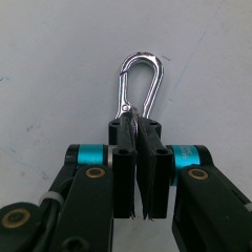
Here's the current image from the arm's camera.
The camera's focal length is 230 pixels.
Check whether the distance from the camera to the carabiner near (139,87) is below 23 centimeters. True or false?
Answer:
True
